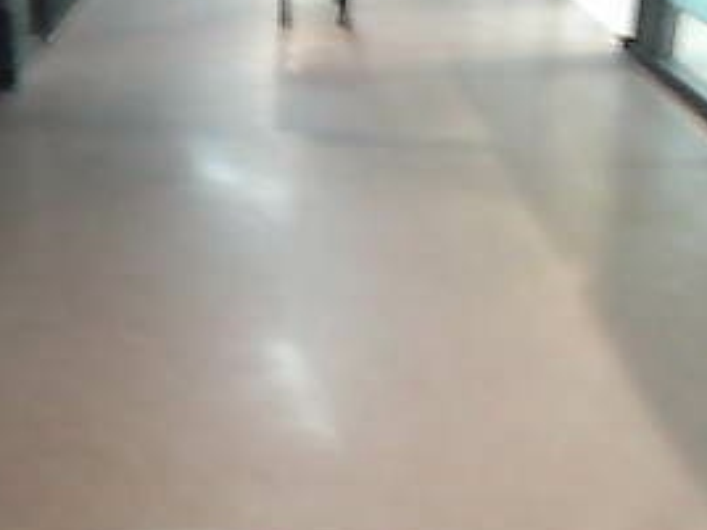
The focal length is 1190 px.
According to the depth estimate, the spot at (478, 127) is 2.90 m from the camera.
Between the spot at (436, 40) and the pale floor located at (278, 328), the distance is 1.84 m.
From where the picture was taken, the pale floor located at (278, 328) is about 1.94 m away.
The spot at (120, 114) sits 2.86 m from the camera.
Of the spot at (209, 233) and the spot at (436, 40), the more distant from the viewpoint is the spot at (436, 40).
